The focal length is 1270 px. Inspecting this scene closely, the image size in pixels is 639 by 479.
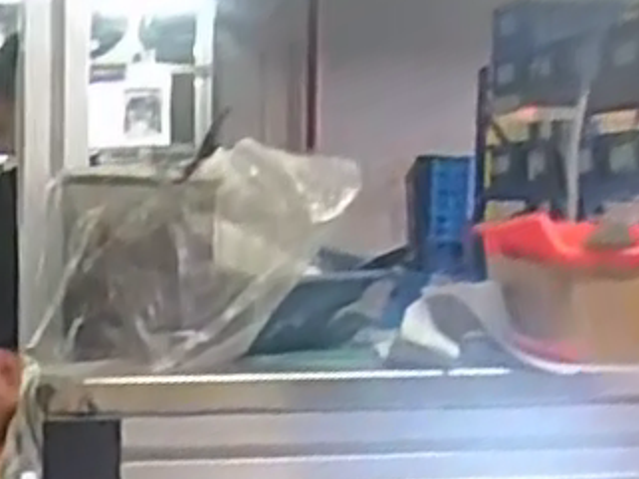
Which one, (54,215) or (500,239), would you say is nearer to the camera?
(54,215)

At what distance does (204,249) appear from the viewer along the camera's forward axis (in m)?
0.649

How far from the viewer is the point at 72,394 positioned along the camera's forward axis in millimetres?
587

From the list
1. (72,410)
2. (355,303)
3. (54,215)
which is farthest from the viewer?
(355,303)

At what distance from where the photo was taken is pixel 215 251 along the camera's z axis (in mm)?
658

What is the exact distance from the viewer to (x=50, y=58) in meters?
0.730

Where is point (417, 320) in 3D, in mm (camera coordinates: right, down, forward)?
(50, 42, 668)

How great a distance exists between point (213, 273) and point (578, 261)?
19.0cm

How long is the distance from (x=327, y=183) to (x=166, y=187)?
79 millimetres

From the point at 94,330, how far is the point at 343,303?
0.144 metres

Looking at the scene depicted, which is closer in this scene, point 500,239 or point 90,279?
point 90,279

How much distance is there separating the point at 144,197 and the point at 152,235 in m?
0.019

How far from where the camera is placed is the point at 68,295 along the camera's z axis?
638mm

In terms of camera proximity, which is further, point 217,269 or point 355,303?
point 355,303

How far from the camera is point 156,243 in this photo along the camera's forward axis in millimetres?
622

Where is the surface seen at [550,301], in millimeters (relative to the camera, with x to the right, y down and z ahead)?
(122, 33, 698)

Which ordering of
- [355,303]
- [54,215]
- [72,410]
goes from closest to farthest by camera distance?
[72,410] < [54,215] < [355,303]

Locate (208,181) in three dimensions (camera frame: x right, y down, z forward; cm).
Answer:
(-5.5, -2.9, 63.1)

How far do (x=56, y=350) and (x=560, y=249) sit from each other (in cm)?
26.8

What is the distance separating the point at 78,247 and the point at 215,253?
0.072 m

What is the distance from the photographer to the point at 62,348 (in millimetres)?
645

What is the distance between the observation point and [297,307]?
27.08 inches

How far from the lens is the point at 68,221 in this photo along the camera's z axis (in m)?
0.640
